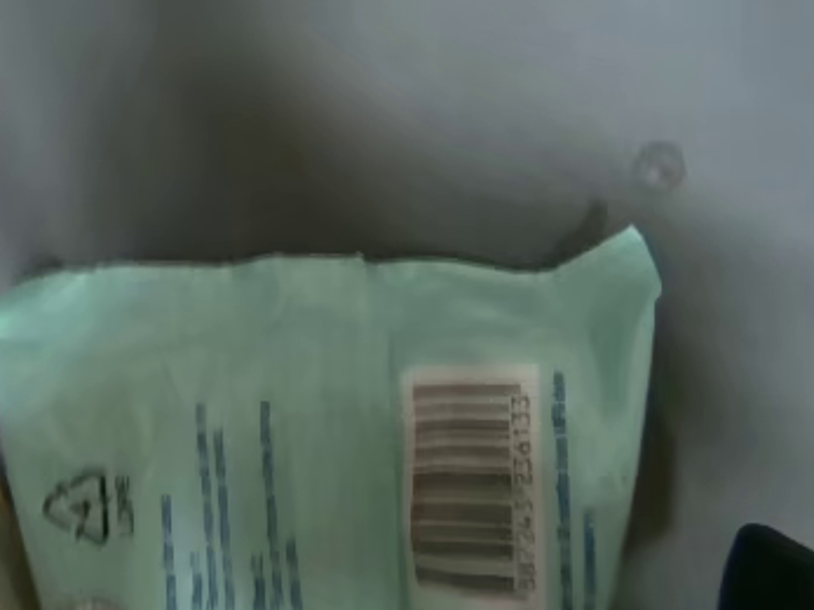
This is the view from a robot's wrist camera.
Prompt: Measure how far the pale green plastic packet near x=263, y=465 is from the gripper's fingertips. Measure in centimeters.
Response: 1.5 centimeters

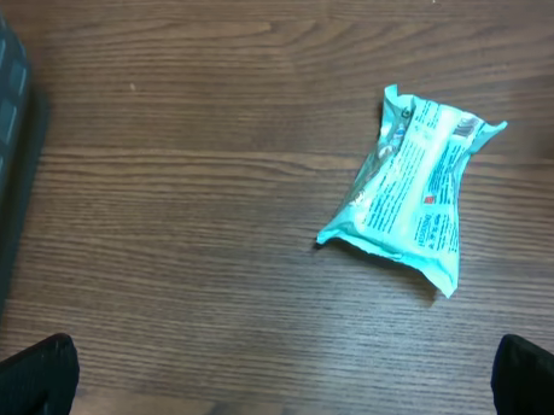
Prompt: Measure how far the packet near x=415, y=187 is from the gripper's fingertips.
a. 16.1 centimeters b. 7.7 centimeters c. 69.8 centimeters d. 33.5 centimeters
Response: a. 16.1 centimeters

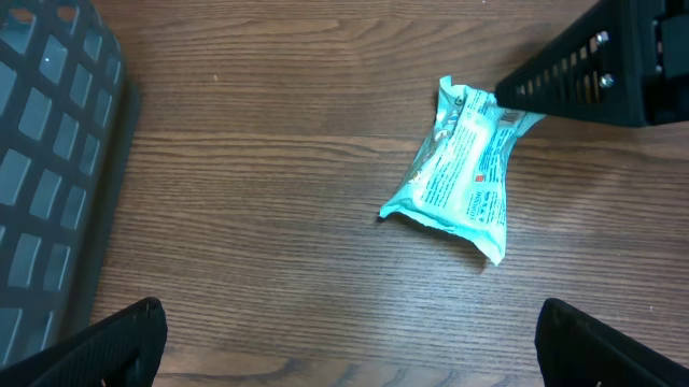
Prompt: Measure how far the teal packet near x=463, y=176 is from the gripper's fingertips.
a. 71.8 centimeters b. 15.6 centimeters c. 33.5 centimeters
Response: b. 15.6 centimeters

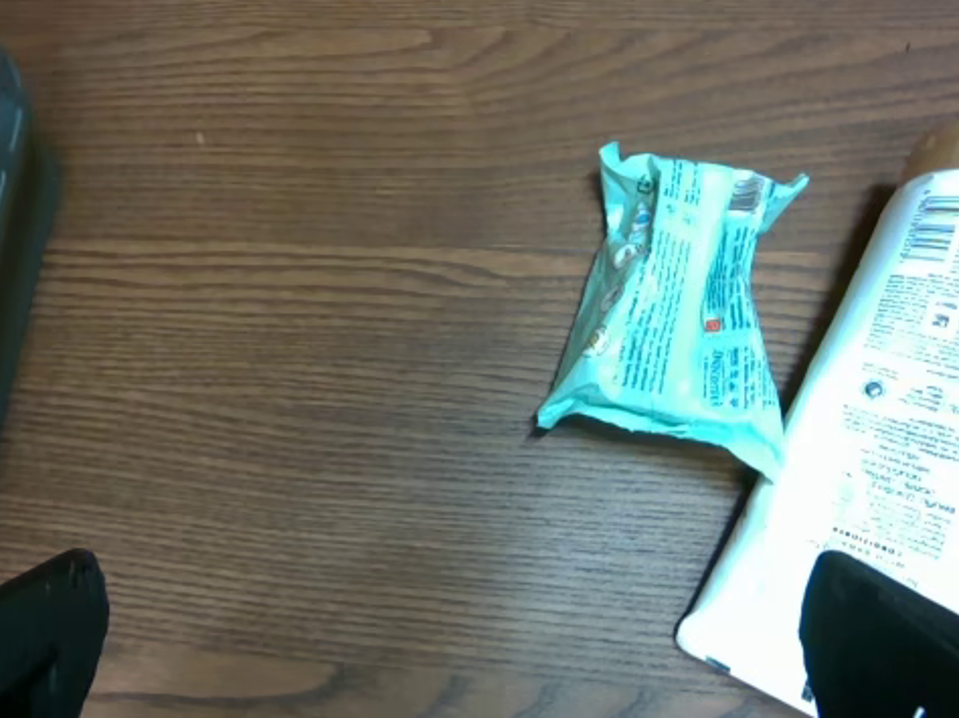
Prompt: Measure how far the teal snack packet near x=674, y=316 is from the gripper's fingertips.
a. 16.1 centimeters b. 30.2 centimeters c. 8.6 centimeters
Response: a. 16.1 centimeters

